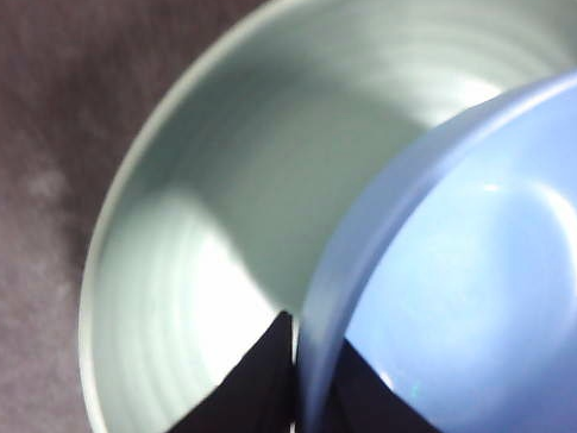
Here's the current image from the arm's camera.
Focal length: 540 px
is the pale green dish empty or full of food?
there's no food to be seen in the part of it that's in view.
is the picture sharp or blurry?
it's rather blurry, with soft edges and little fine detail.
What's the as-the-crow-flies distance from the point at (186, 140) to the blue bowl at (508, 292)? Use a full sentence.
The distance separating the point at (186, 140) and the blue bowl at (508, 292) is roughly 4.2 inches.
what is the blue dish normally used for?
holding or serving food
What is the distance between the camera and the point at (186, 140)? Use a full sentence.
The z-distance from the camera to the point at (186, 140) is 5.6 inches.
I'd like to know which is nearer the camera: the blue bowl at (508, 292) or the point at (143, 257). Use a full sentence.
Looking at the blue bowl at (508, 292) and the point at (143, 257), the camera sits closer to the point at (143, 257).
